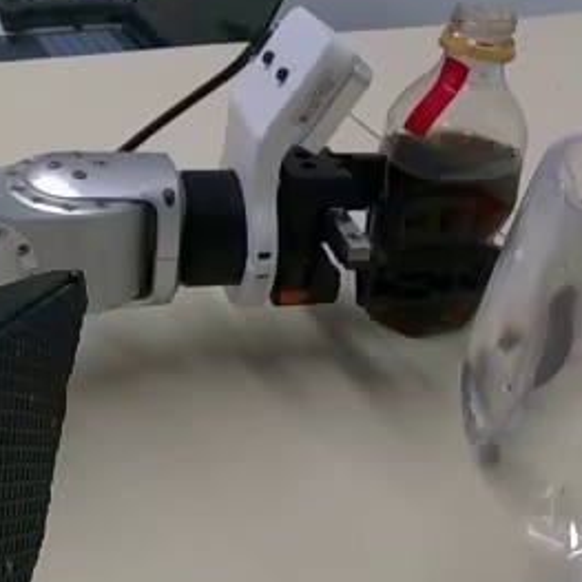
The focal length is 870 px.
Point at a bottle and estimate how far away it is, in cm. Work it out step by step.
Pixel: (459, 136)
Opposite edges: (417, 338), (481, 10)
Size in pixels = sqrt((481 - 417)^2 + (338 - 10)^2) = 334 px
Real size ≈ 15.0 cm
Distance from the camera = focal length * real size / size in pixels = 870 * 15.0 / 334 = 39.1 cm
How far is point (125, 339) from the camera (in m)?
0.388
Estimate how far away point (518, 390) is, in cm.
19.3
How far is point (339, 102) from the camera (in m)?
0.344
